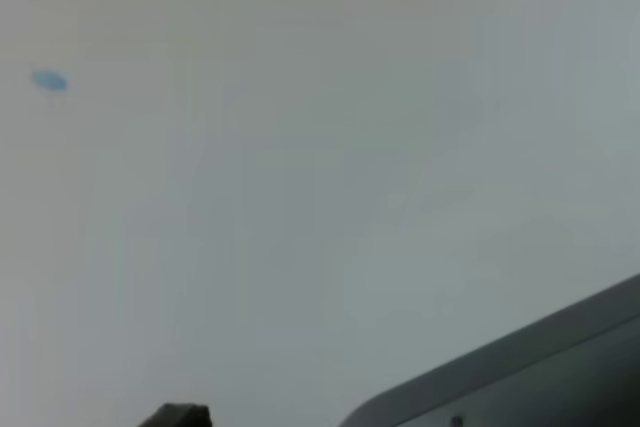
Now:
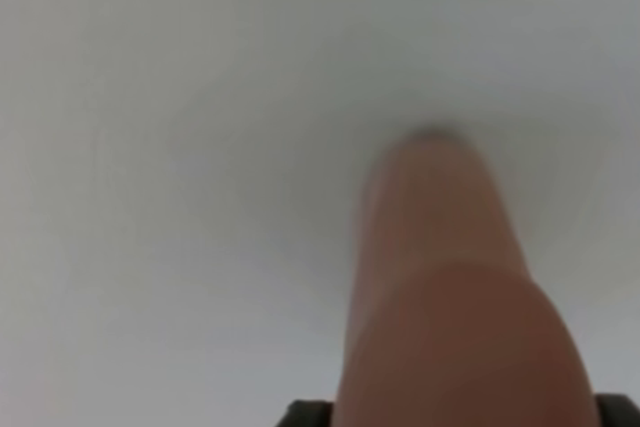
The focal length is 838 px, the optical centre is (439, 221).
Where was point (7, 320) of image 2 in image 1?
[158, 42]
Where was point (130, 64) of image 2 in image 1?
out of view
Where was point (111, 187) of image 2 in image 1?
out of view
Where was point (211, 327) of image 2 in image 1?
[268, 9]
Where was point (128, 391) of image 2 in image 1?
[239, 67]
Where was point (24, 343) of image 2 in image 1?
[172, 53]
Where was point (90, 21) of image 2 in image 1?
out of view
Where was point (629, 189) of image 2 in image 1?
out of view
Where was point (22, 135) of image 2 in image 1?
out of view
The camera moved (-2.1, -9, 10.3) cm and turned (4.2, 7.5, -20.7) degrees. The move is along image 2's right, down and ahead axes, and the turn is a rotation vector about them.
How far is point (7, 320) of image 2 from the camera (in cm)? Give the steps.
Same point in image 1: (158, 42)
Lens distortion: small
Corrected for the turn = (158, 42) rotated by (-4.2, -7.5, 20.7) degrees = (113, -13)
Shift in y = -13 − 320 = -333 px
Pixels from centre = -13 − 221 = -234 px
Depth = (focal length × move down − pixels from centre × move ahead) ÷ shift = (838 × (-9) − (-234) × 10.3) ÷ (-333) = (-7542 − (-2410.2)) ÷ (-333) = -5131.8 ÷ (-333) = 15.4 cm
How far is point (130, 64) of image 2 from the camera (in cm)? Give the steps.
Same point in image 1: out of view, so can't triangulate
Depth by eye ≈ 14.3 cm
